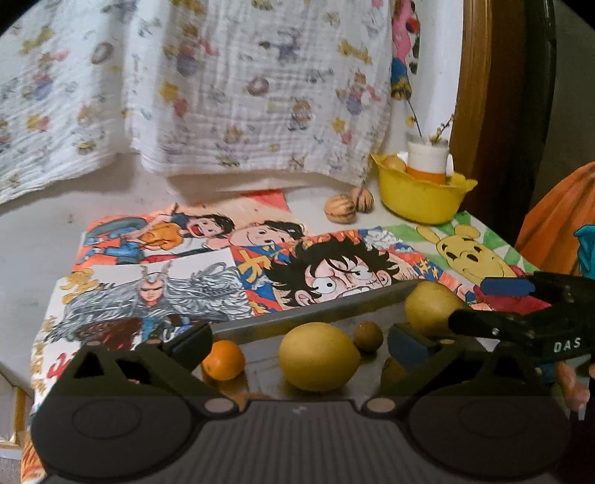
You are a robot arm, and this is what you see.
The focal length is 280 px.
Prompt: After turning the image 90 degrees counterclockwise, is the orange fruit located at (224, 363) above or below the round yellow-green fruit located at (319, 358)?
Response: below

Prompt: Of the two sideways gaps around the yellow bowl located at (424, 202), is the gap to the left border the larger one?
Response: yes

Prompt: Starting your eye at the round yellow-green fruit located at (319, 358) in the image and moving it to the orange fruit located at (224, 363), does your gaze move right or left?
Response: left

